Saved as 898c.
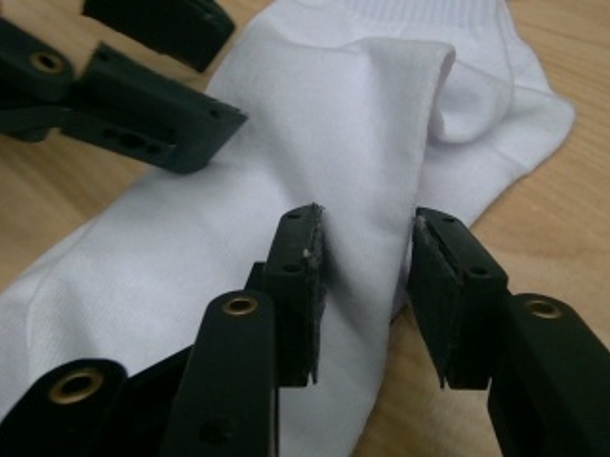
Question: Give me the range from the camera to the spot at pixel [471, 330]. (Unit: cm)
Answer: 6.7cm

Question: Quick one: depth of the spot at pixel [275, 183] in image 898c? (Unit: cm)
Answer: 10.7cm

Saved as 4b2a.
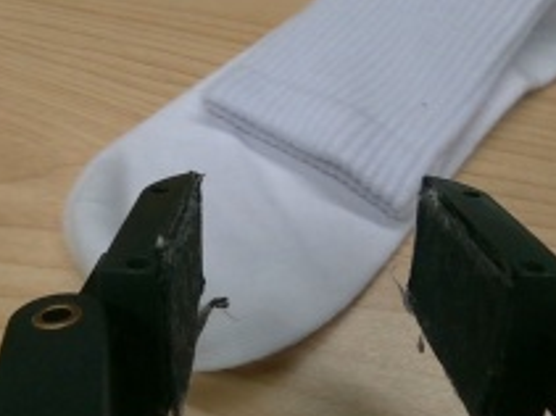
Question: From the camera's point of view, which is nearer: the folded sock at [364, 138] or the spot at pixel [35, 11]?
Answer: The folded sock at [364, 138]

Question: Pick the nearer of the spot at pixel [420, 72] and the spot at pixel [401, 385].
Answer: The spot at pixel [401, 385]

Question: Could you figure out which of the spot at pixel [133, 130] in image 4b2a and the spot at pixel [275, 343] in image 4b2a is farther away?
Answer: The spot at pixel [133, 130] in image 4b2a

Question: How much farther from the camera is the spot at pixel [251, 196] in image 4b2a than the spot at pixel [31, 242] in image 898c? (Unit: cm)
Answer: 3.4cm

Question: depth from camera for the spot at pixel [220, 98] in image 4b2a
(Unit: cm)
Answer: 17.0cm

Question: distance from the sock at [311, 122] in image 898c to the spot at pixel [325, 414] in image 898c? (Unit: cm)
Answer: 6.8cm

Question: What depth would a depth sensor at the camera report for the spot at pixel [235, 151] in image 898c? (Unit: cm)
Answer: 11.4cm

